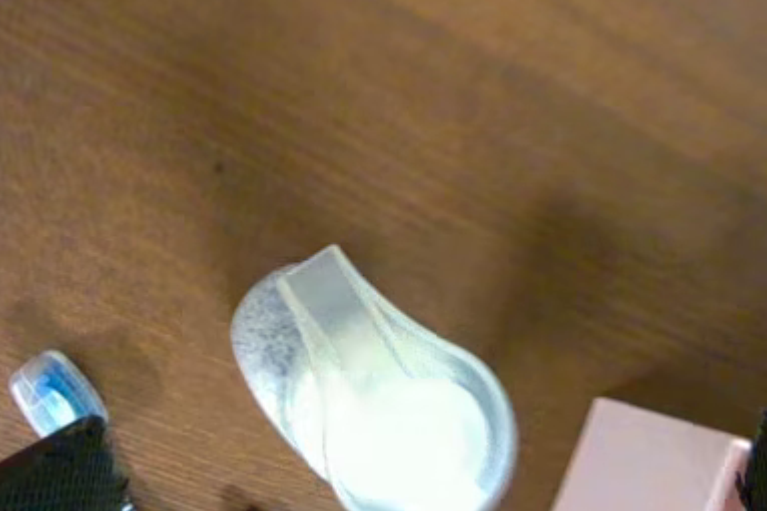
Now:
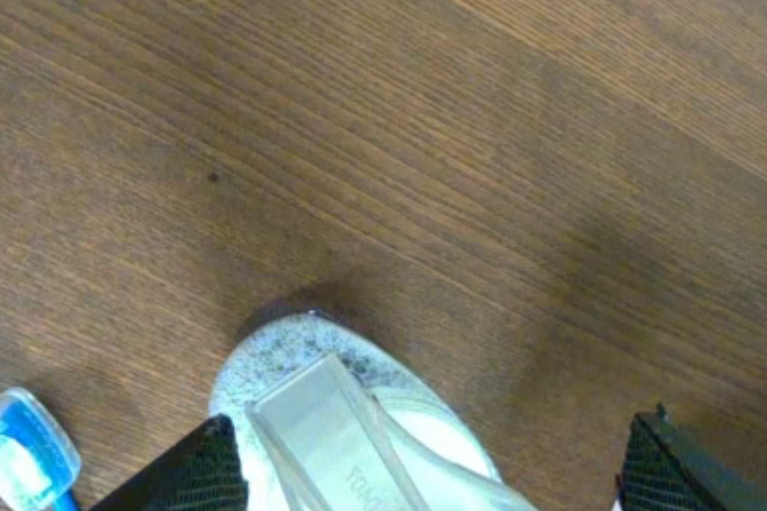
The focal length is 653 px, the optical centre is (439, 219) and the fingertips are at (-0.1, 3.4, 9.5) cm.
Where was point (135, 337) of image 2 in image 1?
[152, 306]
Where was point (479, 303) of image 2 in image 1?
[452, 274]
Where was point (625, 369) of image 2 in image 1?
[583, 332]
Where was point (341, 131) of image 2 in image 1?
[327, 126]
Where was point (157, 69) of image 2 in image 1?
[166, 74]
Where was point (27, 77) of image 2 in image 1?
[53, 83]
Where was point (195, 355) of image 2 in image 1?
[204, 323]
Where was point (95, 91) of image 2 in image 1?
[112, 94]
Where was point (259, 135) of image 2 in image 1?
[256, 130]
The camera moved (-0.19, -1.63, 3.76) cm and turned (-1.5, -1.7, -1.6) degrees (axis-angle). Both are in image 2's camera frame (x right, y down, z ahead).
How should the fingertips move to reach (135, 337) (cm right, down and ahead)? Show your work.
Same point in image 1: (152, 306)
Lens distortion: small
Without the rotation = (152, 306) rotated by (1.5, 1.7, 1.6) degrees = (174, 280)
Parallax in y = 280 - 337 = -57 px
Pixels from centre = 280 - 219 = 61 px
Depth = (focal length · move down - pixels from centre · move ahead) / parallax = (653 · (-1.63) - 61 · 3.76) / (-57) = (-1064.39 - 229.36) / (-57) = -1293.75 / (-57) = 22.7 cm
Right of the camera = (x - centre x) · depth / focal length = (135 - 439) · 22.7 / 653 = -10.6 cm
Down from the camera = (y - centre y) · depth / focal length = (337 - 219) · 22.7 / 653 = 4.1 cm
Offset = (right, down, depth) - fingertips = (-10.6, 4.1, 22.7) - (-0.1, 3.4, 9.5) = (-10.5, 0.7, 13.2) cm
Is that point where the fingertips would close? no
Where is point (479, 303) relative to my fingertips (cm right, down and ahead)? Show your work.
Same point in image 1: (452, 274)
Lens distortion: small
Without the rotation = (452, 274) rotated by (1.5, 1.7, 1.6) degrees = (470, 257)
Parallax in y = 257 - 303 = -46 px
Pixels from centre = 257 - 219 = 38 px
Depth = (focal length · move down - pixels from centre · move ahead) / parallax = (653 · (-1.63) - 38 · 3.76) / (-46) = (-1064.39 - 142.88) / (-46) = -1207.27 / (-46) = 26.2 cm
Right of the camera = (x - centre x) · depth / focal length = (479 - 439) · 26.2 / 653 = 1.6 cm
Down from the camera = (y - centre y) · depth / focal length = (303 - 219) · 26.2 / 653 = 3.4 cm
Offset = (right, down, depth) - fingertips = (1.6, 3.4, 26.2) - (-0.1, 3.4, 9.5) = (1.7, 0.0, 16.7) cm
Is that point where the fingertips would close? no
